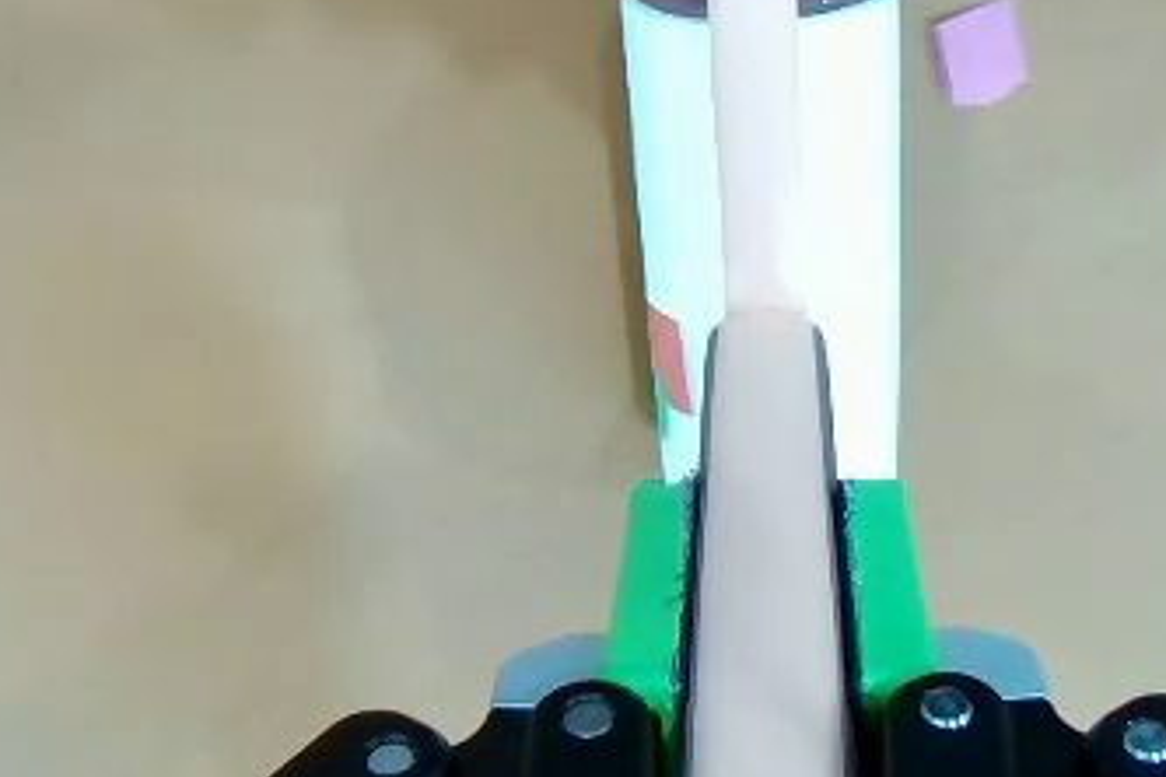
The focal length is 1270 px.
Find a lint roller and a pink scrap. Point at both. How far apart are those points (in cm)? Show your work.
Lint roller: at (845, 183), depth ≈ 19.1 cm
Pink scrap: at (985, 47), depth ≈ 25.8 cm
Offset across the image ≈ 4.6 cm
Depth offset = 25.8 - 19.1 = 6.7 cm
Total distance = sqrt(offset across the image^2 + depth offset^2) = sqrt(4.6^2 + 6.7^2) = 8.1 cm
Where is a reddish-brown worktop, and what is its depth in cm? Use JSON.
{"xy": [166, 239], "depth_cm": 20.5}
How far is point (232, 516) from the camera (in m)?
0.227
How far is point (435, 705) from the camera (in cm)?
26.0
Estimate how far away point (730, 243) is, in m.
0.175
